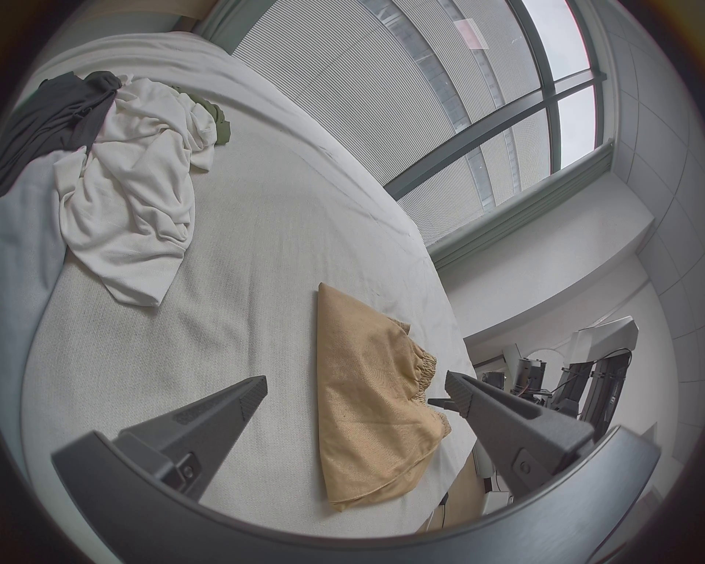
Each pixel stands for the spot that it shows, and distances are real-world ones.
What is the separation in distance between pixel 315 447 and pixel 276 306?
15.3cm

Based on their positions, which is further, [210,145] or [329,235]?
[329,235]

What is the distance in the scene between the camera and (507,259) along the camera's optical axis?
5.150 feet

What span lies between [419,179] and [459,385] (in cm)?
144.2

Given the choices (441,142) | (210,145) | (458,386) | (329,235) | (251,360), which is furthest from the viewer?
(441,142)

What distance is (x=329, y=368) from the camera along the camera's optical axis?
0.186m

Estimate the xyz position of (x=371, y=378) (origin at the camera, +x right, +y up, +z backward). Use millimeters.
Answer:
(21, -105, -193)

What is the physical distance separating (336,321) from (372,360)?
0.205 ft

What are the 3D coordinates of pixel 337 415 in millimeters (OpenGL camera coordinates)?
(-14, -125, -157)

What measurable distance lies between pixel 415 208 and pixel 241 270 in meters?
1.526

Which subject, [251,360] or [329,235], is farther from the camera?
[329,235]

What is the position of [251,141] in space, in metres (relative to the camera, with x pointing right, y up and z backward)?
(-0.192, 0.269, -0.282)

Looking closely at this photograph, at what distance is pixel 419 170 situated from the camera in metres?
1.200

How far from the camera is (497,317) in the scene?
151.9cm

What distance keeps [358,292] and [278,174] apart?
0.860 feet

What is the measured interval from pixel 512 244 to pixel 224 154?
2.269 meters

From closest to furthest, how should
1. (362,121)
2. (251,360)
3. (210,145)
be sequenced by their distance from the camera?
1. (251,360)
2. (210,145)
3. (362,121)

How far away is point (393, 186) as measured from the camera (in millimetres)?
1322

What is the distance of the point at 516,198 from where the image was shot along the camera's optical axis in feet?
4.216

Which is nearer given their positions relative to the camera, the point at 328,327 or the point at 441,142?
the point at 328,327

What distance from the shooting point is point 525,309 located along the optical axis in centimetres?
136.4

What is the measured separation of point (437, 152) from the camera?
1120 millimetres

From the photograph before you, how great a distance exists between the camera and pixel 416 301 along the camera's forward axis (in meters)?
0.558
